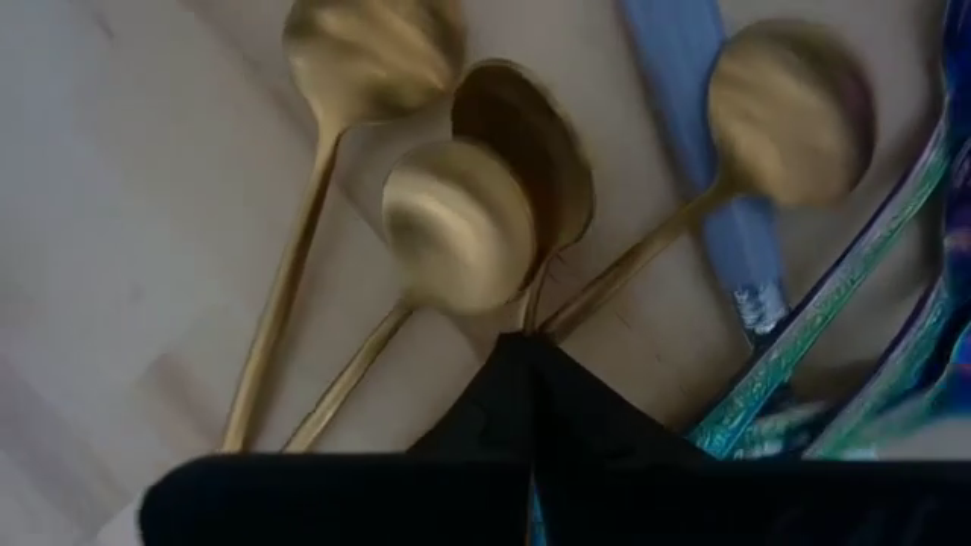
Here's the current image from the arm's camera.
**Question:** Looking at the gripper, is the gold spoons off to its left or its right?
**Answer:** left

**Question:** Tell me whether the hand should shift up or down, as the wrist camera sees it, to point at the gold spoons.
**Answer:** up

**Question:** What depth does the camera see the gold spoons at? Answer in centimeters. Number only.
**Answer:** 9.1

